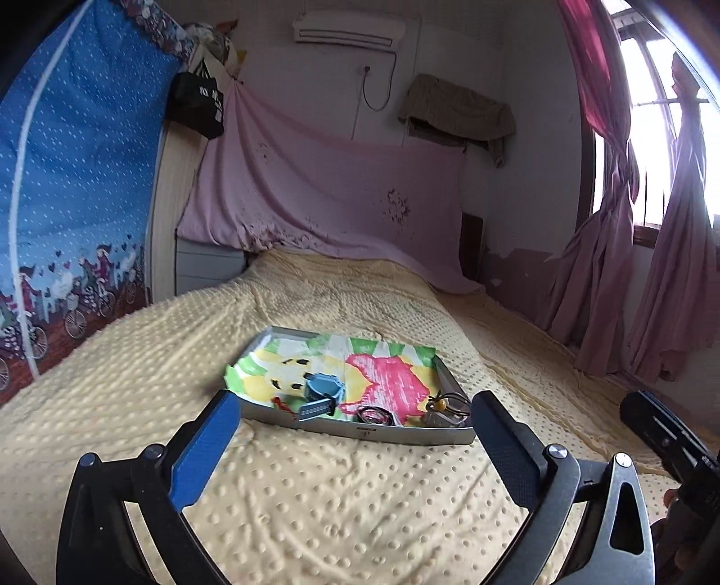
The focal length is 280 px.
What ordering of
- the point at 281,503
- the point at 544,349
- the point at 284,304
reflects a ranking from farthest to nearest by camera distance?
the point at 544,349
the point at 284,304
the point at 281,503

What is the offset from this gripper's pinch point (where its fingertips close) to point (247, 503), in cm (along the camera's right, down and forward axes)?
(-9.9, 14.0, 6.6)

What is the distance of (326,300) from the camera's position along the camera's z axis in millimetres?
837

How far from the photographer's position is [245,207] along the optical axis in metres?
1.350

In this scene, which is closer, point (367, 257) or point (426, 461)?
point (426, 461)

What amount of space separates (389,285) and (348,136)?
115.9 cm

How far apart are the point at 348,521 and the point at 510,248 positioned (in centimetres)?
172.7

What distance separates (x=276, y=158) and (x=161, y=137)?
0.778m

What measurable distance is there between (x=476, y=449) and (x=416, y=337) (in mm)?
400

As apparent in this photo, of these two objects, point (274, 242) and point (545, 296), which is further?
point (274, 242)

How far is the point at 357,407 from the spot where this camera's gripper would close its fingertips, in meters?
0.279

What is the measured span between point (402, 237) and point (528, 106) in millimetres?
1333

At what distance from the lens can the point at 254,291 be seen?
78.9cm

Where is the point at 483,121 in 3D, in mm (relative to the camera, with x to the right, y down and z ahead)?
(880, -1330, 1423)

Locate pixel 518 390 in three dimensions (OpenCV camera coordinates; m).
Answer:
(0.429, 0.202, 0.620)

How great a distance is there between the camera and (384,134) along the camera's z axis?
5.233ft

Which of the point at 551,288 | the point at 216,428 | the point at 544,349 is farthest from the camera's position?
the point at 551,288

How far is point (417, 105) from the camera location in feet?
4.686

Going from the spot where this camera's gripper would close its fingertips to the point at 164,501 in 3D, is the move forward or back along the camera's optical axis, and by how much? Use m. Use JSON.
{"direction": "back", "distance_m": 0.087}

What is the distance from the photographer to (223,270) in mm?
1336

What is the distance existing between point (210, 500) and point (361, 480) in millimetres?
158

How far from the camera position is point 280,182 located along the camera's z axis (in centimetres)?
147.6

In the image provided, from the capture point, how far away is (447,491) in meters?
0.251

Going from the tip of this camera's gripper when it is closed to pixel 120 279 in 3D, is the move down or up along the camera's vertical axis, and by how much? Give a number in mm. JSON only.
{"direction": "up", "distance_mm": 166}

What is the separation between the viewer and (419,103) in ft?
4.660

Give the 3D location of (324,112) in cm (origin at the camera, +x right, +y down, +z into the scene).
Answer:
(-20.9, -136.2, 150.6)
